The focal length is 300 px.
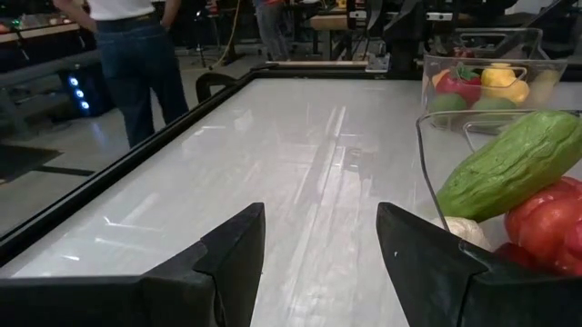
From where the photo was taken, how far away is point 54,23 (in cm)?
264.0

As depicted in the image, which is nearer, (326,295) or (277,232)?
(326,295)

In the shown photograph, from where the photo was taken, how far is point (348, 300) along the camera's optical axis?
217mm

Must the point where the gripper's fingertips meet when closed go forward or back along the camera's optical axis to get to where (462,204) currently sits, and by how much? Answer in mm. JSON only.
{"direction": "forward", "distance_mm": 110}

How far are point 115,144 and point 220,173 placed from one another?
7.729 ft

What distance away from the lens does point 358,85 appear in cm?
64.1

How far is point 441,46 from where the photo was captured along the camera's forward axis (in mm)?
595

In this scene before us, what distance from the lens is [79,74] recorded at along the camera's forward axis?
8.842 ft

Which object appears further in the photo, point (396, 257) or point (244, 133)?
point (244, 133)

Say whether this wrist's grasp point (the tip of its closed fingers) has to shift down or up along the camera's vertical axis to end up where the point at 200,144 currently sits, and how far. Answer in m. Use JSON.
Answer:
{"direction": "up", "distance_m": 0.052}

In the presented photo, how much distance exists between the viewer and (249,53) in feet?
15.485

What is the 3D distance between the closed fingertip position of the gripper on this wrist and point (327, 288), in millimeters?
141

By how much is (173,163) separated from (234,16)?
13.860 feet

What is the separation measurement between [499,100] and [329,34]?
165.6 cm

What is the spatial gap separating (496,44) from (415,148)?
399mm

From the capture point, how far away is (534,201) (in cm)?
20.7

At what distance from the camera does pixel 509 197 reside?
20.7 cm

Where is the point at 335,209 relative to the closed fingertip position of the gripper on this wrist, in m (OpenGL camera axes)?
(0.033, -0.025, -0.195)

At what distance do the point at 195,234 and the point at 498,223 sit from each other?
28.6cm

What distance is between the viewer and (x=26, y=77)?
2.499 meters

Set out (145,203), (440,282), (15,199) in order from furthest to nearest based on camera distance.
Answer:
(15,199), (145,203), (440,282)

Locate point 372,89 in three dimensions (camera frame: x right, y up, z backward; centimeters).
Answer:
(16.5, 16.2, -61.7)

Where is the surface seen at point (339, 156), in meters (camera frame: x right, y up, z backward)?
(0.061, 0.013, -0.394)

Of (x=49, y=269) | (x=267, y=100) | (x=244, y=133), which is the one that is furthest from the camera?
(x=267, y=100)

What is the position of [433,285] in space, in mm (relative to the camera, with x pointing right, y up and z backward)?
(34, -29, -71)

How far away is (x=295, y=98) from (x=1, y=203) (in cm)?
214.0

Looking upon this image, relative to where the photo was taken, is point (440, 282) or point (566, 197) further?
point (566, 197)
